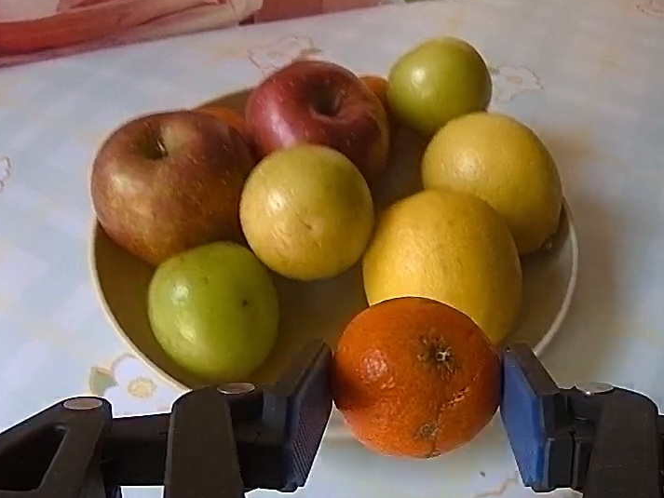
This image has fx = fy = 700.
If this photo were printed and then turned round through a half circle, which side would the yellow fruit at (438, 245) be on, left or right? left
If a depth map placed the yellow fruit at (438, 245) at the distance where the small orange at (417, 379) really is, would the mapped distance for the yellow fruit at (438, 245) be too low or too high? too low
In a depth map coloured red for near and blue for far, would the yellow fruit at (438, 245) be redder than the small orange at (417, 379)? no
